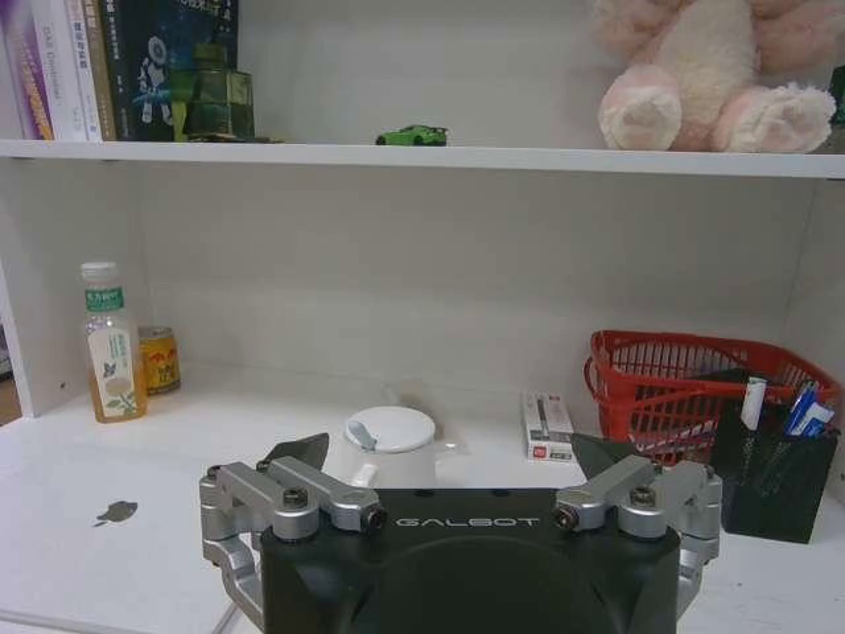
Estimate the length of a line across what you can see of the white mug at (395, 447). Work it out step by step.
Real size ≈ 8.1 cm
Edges: (343, 447), (433, 447)
Size in the image = 433 − 343 = 90 px
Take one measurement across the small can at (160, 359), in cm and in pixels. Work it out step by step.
Real size ≈ 9.4 cm
Edges: (155, 327), (165, 391)
Size in the image = √((165 − 155)² + (391 − 327)²) = 65 px
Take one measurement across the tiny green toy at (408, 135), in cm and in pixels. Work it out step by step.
Real size ≈ 7.4 cm
Edges: (380, 135), (446, 135)
Size in the image = 446 − 380 = 66 px
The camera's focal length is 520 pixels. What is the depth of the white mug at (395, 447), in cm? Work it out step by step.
Depth = focal length × real size / size in the image = 520 × 8.1 / 90 = 46.8 cm
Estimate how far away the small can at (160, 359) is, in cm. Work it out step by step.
Depth = focal length × real size / size in the image = 520 × 9.4 / 65 = 75.2 cm
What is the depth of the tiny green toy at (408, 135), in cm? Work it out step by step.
Depth = focal length × real size / size in the image = 520 × 7.4 / 66 = 58.3 cm
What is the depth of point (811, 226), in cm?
63.8
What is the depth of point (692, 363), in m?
0.714
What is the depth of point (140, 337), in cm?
72.4
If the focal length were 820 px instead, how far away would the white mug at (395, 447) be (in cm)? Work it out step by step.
Depth = focal length × real size / size in the image = 820 × 8.1 / 90 = 73.8 cm
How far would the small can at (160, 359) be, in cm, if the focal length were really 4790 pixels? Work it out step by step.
Depth = focal length × real size / size in the image = 4790 × 9.4 / 65 = 692.7 cm
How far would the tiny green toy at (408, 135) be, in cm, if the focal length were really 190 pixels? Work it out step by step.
Depth = focal length × real size / size in the image = 190 × 7.4 / 66 = 21.3 cm
